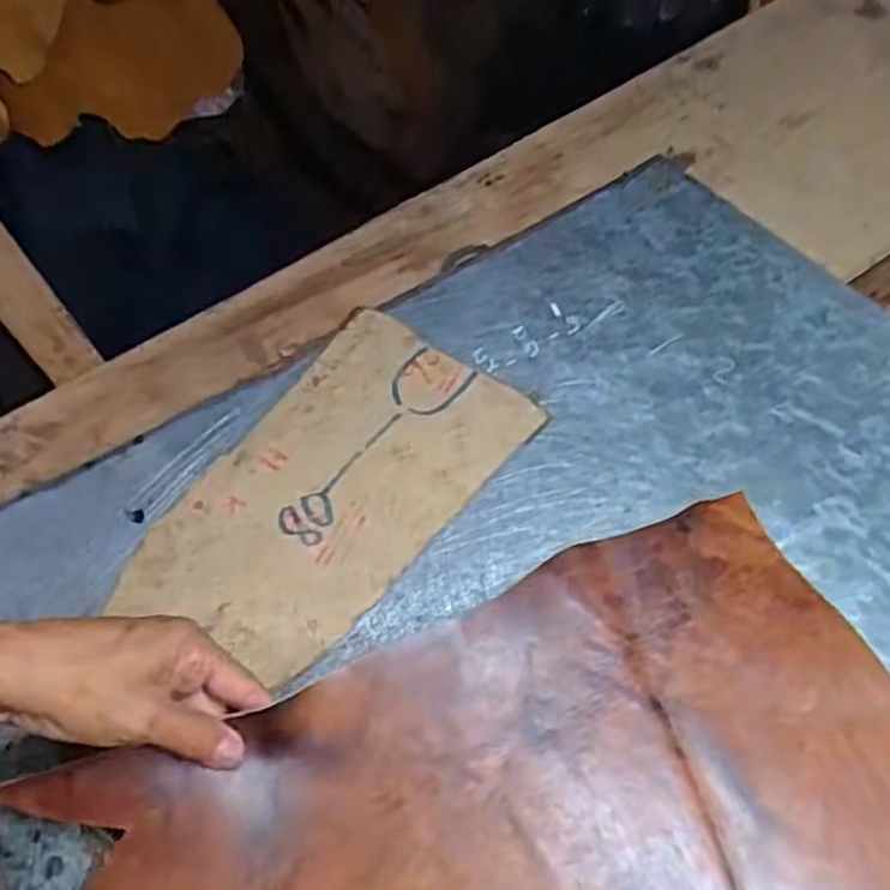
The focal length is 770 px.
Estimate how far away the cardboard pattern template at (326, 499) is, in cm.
49.3
